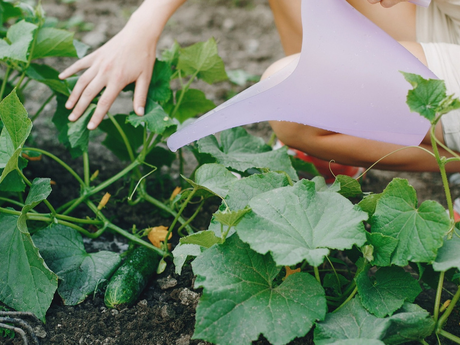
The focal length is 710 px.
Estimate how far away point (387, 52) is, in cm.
90.6
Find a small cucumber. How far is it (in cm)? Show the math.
Location: (131, 277)
Opposite edges: (108, 307), (151, 250)
Apparent span = √((151 - 108)² + (307 - 250)²) = 71 px
Actual span ≈ 9.5 cm
Depth = focal length · actual span / apparent span = 710 · 9.5 / 71 = 95.0 cm
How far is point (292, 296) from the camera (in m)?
0.816
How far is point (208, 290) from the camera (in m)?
0.795
